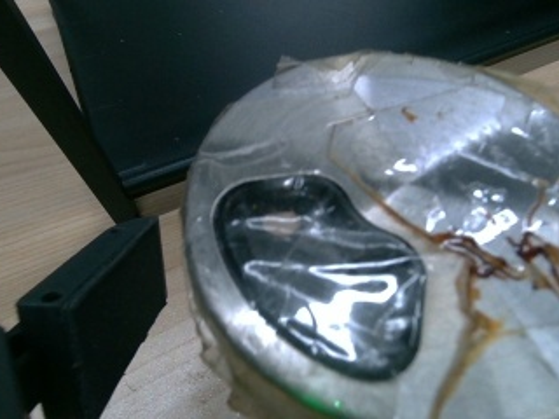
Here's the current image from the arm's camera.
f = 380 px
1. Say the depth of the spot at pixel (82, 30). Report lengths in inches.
~9.1 in.
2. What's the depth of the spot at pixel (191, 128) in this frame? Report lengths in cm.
~18.3 cm.
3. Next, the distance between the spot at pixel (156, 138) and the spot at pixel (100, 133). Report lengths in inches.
~1.1 in.
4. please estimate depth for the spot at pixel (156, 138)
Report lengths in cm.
~18.0 cm.
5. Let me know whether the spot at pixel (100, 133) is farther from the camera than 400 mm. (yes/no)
No.
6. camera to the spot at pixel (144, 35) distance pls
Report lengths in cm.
~22.6 cm.
